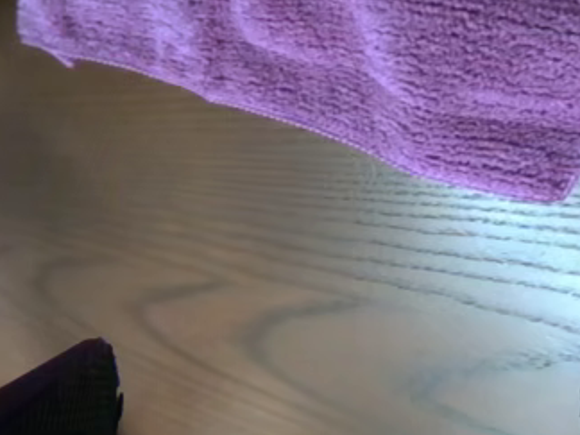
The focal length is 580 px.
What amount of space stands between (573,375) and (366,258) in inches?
3.47

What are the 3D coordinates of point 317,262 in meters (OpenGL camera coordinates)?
(0.013, -0.019, -0.255)

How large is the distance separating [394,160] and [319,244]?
63 millimetres

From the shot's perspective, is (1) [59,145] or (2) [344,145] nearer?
(2) [344,145]

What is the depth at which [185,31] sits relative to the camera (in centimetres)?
23.1

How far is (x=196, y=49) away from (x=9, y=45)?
0.138m

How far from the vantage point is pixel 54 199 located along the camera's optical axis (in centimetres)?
36.6

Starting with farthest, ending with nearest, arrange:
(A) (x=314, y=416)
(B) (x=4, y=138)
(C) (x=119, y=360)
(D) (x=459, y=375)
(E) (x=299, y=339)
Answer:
(C) (x=119, y=360) → (B) (x=4, y=138) → (A) (x=314, y=416) → (E) (x=299, y=339) → (D) (x=459, y=375)

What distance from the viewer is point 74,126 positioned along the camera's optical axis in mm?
313

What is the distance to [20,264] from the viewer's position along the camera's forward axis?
44.3cm

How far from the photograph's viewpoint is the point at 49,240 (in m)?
0.398

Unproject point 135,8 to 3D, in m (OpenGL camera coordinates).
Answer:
(-0.063, 0.087, -0.241)

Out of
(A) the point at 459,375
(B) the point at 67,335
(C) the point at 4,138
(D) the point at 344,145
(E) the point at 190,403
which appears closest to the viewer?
(D) the point at 344,145

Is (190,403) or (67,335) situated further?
(67,335)

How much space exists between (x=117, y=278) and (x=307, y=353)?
0.140 m

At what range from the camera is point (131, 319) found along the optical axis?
38.5cm

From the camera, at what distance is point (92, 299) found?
40.3 cm

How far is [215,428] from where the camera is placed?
0.390 meters

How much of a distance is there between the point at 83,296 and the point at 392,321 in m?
0.242

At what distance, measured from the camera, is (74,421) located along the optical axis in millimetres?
87

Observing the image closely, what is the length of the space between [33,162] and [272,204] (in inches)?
7.17

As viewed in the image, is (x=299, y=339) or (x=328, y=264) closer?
(x=328, y=264)

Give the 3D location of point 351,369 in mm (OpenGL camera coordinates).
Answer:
(30, -71, -278)
